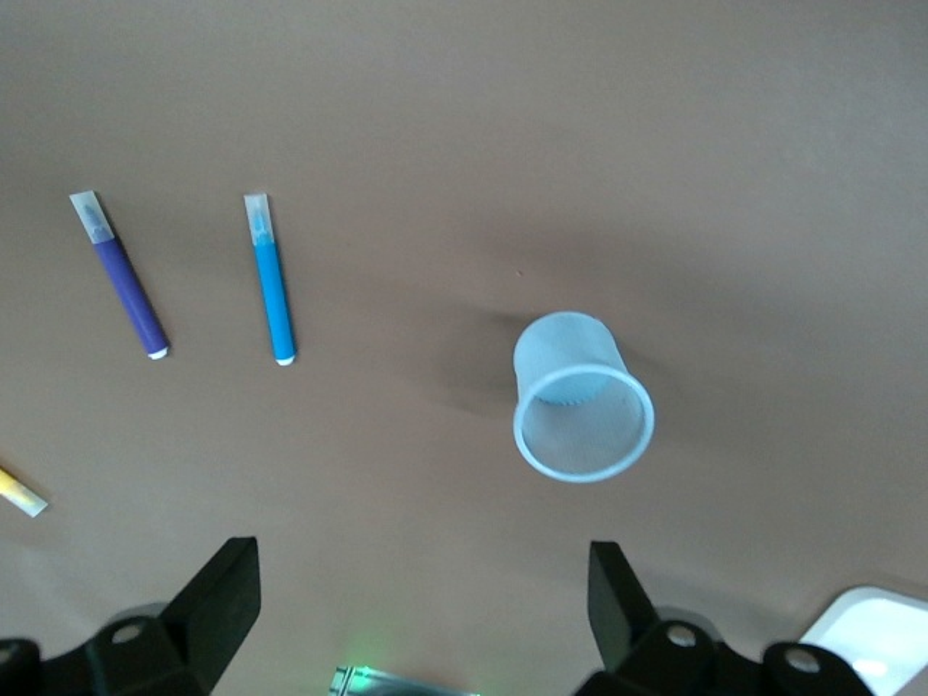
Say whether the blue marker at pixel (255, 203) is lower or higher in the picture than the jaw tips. Higher
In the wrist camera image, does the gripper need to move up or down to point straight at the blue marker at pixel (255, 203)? Up
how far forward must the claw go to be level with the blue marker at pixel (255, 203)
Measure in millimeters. 253 mm
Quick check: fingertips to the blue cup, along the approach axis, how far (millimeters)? 280 mm
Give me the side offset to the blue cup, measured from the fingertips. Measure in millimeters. Right by 107 mm
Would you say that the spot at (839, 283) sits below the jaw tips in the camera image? No
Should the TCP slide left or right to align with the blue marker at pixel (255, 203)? Left
